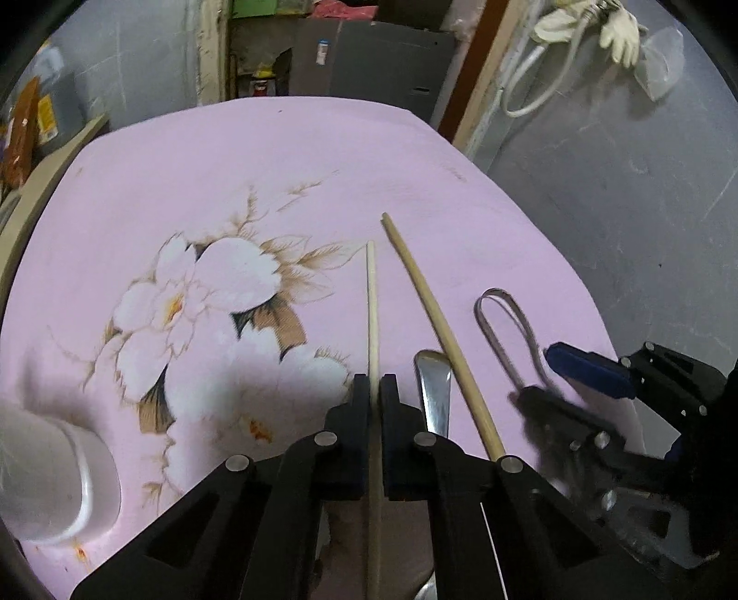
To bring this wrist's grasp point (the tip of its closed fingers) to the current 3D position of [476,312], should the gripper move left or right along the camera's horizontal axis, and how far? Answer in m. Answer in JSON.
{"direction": "right", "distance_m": 0.060}

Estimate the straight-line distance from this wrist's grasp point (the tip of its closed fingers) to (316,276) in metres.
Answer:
0.062

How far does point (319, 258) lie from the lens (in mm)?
152

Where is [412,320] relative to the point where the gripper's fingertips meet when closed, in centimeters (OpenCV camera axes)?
(2.1, -3.0, 1.3)

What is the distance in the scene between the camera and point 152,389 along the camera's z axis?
9.6 cm

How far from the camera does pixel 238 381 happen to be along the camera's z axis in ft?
0.356

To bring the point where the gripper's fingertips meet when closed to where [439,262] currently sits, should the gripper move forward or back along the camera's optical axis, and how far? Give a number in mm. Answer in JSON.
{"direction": "forward", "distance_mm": 36}

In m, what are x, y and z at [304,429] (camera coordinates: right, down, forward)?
(-0.027, 0.048, 0.106)

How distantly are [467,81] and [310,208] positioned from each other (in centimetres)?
82.0

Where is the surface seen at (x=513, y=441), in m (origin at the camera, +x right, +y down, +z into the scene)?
(0.071, 0.065, 0.118)

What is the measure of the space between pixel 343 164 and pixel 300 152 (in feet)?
0.126

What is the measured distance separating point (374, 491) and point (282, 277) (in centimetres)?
11.0

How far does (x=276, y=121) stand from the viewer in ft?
0.741

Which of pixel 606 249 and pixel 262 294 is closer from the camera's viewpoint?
pixel 262 294

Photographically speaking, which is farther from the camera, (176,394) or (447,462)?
(176,394)

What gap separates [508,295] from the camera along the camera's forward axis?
163mm

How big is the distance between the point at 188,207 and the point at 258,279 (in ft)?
0.274

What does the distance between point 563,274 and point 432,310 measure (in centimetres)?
13.6

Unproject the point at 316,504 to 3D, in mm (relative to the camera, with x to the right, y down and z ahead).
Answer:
(-14, 50, 61)

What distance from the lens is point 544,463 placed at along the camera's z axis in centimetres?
11.4

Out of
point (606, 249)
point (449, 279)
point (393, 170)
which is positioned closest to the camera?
point (449, 279)

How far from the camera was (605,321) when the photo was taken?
0.575 m

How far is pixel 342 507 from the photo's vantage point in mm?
92

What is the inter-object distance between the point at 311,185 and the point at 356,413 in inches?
6.18

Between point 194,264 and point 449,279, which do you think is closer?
point 194,264

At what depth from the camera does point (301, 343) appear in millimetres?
126

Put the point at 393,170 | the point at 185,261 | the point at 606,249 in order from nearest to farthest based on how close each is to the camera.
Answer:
the point at 185,261
the point at 393,170
the point at 606,249
